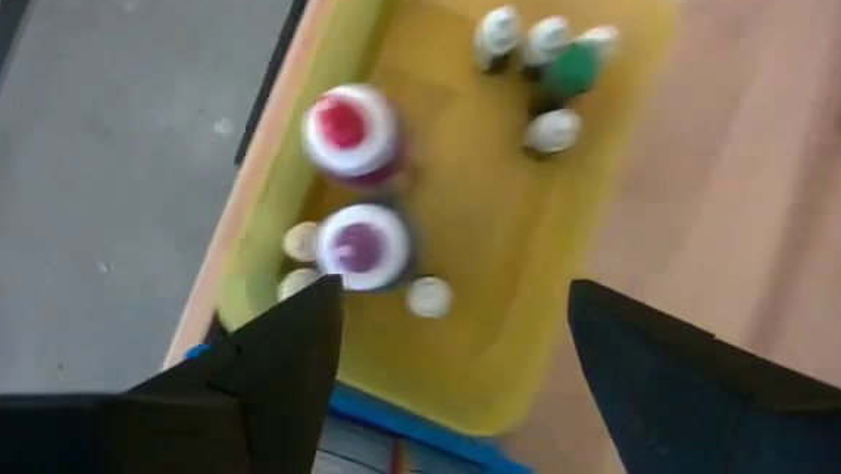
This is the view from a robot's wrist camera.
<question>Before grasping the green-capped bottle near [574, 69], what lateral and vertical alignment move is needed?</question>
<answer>5.1 cm right, then 4.5 cm up</answer>
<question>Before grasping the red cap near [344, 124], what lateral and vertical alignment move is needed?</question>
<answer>3.1 cm left, then 3.1 cm up</answer>
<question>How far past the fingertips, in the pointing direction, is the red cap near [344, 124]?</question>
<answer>4.9 cm</answer>
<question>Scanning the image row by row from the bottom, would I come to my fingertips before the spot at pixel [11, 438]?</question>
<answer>no</answer>
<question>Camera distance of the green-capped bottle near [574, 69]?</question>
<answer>18.3 cm</answer>
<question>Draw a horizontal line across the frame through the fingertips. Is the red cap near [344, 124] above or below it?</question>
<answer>above</answer>
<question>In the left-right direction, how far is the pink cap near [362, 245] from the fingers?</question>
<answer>2.6 cm left</answer>
